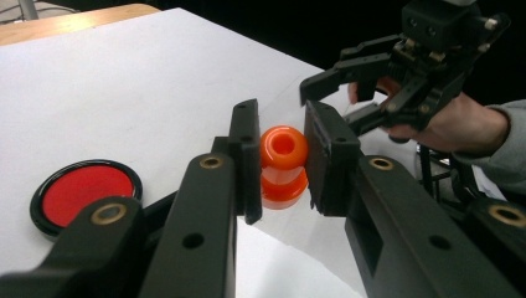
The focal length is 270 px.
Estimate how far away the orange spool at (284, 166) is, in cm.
11.3
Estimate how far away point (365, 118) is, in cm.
20.0
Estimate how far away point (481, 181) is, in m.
0.720
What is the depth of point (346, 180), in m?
0.082
